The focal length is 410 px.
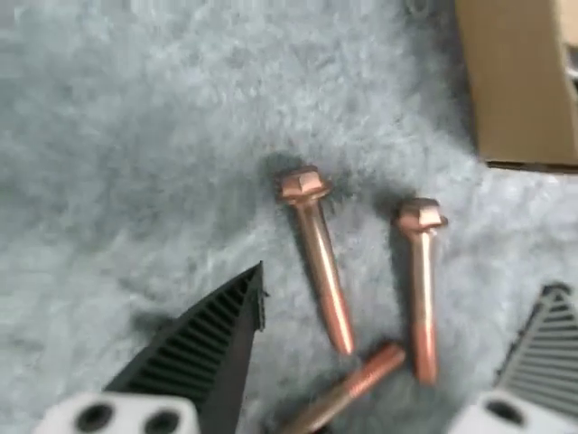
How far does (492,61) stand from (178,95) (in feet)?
0.349

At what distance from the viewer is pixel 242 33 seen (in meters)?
0.144

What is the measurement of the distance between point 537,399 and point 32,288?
0.161m

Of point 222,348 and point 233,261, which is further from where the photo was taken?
point 233,261

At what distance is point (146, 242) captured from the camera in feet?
0.497

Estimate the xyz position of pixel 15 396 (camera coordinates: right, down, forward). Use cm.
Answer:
(-10.6, 6.9, 15.8)

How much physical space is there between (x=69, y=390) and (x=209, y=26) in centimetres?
14.6

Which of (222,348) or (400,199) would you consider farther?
(400,199)

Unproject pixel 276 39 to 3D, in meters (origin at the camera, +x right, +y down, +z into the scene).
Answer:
(-0.004, -0.063, 0.145)

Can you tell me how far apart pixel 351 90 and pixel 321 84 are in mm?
11

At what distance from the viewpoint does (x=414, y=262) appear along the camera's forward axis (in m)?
0.150

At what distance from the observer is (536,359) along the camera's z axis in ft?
0.281

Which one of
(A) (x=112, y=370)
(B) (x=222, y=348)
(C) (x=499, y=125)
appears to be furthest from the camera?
(A) (x=112, y=370)

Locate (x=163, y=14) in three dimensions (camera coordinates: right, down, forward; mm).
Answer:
(-43, -71, 142)

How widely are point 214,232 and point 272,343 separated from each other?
49 millimetres

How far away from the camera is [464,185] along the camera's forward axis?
0.154 metres

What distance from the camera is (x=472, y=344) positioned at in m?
0.162

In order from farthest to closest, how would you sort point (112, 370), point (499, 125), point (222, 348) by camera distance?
point (112, 370)
point (499, 125)
point (222, 348)

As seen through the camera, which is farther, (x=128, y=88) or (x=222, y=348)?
(x=128, y=88)

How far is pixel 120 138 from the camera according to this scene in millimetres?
147

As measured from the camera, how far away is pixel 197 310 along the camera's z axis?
0.105 meters

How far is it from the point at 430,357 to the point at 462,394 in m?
0.025

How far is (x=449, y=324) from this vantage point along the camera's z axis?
0.161m
